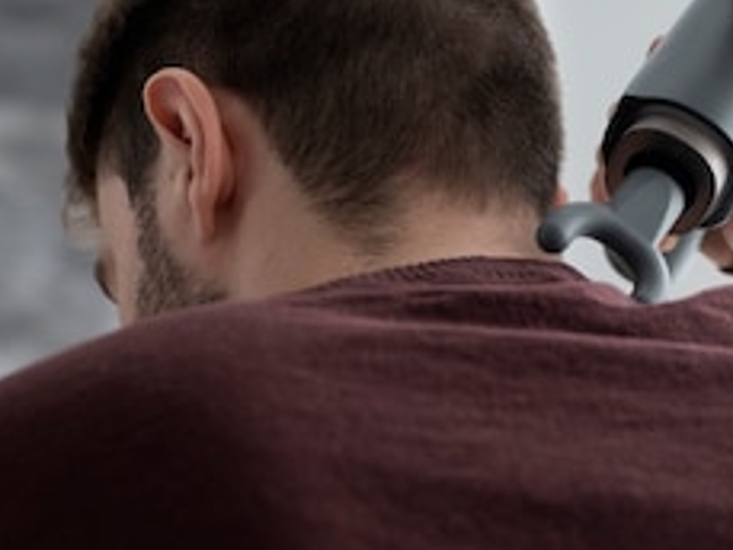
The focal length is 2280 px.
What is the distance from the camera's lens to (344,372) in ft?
2.57

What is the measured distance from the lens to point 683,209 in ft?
3.44

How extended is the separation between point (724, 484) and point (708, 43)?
0.33m

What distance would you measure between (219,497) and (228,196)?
1.06ft

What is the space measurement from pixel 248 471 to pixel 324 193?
30 cm

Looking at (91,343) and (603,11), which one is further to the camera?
(603,11)

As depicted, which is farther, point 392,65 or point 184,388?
point 392,65

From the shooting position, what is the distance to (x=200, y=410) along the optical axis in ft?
2.49

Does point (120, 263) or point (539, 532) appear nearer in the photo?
point (539, 532)

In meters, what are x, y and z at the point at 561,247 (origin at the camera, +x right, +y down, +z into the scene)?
(0.08, -0.01, 0.93)

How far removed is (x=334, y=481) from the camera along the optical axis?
750 millimetres

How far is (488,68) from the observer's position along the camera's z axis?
3.50 feet

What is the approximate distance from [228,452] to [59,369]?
3.0 inches

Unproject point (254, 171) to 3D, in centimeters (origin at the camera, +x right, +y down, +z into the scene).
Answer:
(-5, -5, 105)

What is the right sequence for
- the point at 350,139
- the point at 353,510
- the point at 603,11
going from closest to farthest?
1. the point at 353,510
2. the point at 350,139
3. the point at 603,11

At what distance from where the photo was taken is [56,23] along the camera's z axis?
4.75m

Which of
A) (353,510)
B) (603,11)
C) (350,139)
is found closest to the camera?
(353,510)

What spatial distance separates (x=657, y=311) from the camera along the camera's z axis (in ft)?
2.79

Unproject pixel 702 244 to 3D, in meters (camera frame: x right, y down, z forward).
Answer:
(0.19, -0.02, 1.26)

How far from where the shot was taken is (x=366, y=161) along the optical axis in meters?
1.03

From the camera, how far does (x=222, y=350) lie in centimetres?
78

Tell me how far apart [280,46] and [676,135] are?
0.62 ft
